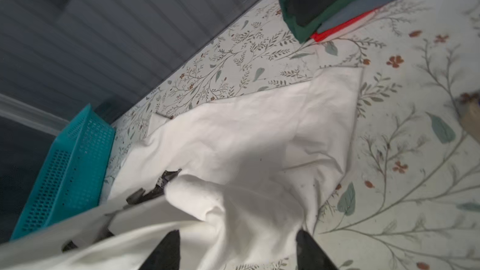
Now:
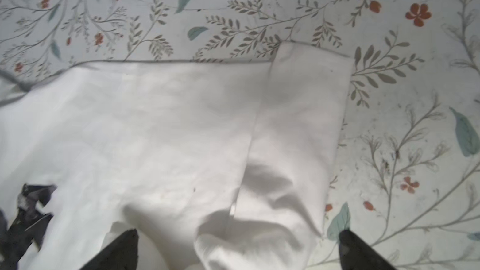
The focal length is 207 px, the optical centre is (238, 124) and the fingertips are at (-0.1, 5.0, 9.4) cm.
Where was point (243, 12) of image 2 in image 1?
[288, 76]
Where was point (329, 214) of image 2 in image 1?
[339, 192]
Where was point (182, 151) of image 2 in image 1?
[255, 137]
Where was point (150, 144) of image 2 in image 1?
[237, 136]
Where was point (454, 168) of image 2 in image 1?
[435, 153]
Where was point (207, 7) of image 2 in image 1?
[269, 77]
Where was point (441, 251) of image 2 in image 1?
[434, 220]
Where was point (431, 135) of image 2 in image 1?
[413, 131]
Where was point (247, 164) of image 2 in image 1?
[295, 136]
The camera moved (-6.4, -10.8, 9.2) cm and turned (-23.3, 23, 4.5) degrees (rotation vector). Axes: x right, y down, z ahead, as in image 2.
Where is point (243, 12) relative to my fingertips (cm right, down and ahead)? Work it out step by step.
Match in image 1: (288, 76)
Lens distortion: small
With the camera's turn undone = (288, 76) rotated by (23.3, -23, -4.5) degrees = (195, -29)
Shift in x = 195 - 243 = -48 px
Pixels from centre = 195 - 238 = -43 px
Depth = (focal length * move right - pixels from centre * move ahead) / shift = (207 * (-6.4) - (-43) * 9.2) / (-48) = (-1324.8 - (-395.6)) / (-48) = -929.2 / (-48) = 19.4 cm
Right of the camera ≈ 0.5 cm
Down from the camera ≈ -9.9 cm
From the fingertips = (right, down, depth) - fingertips = (0.5, -9.9, 19.4) - (-0.1, 5.0, 9.4) = (0.6, -14.9, 10.0) cm
Between the fingers? no
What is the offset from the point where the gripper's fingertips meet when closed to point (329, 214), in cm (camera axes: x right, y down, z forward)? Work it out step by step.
Match in image 1: (339, 192)
Lens distortion: small
With the camera's turn undone = (339, 192) rotated by (23.3, -23, -4.5) degrees = (247, 98)
Shift in y = 98 - 214 = -116 px
Pixels from centre = 98 - 124 = -26 px
Depth = (focal length * move down - pixels from centre * move ahead) / shift = (207 * (-10.8) - (-26) * 9.2) / (-116) = (-2235.6 - (-239.2)) / (-116) = -1996.4 / (-116) = 17.2 cm
Right of the camera ≈ 7.6 cm
Down from the camera ≈ 7.1 cm
From the fingertips = (right, down, depth) - fingertips = (7.6, 7.1, 17.2) - (-0.1, 5.0, 9.4) = (7.7, 2.1, 7.8) cm
Between the fingers? no
